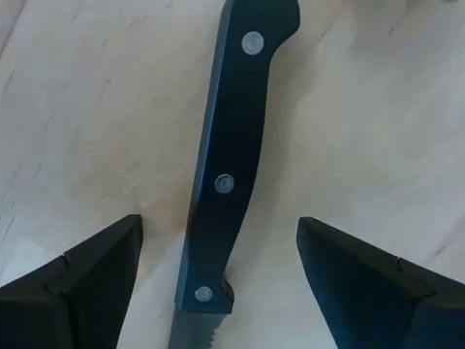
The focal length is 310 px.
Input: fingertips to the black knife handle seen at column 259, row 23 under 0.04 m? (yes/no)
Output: no
